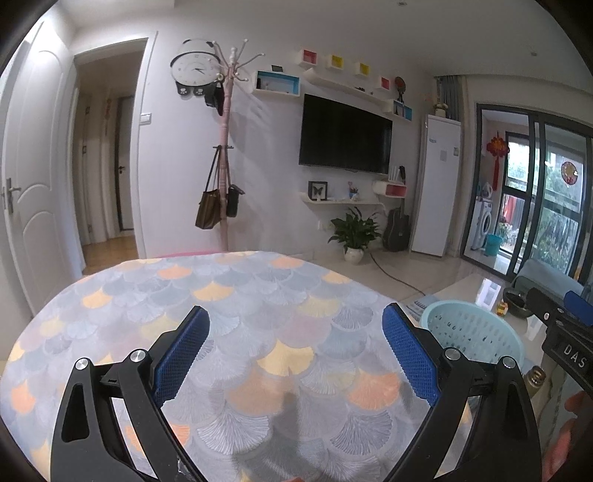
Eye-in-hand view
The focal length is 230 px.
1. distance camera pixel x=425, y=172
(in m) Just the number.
2.231
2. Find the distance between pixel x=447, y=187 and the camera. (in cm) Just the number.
217.2
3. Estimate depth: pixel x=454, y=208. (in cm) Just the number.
229.7
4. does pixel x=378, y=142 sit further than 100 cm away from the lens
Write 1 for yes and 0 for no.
1
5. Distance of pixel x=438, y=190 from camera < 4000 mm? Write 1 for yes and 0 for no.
1
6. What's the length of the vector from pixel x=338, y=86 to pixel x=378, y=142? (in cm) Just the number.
71.1
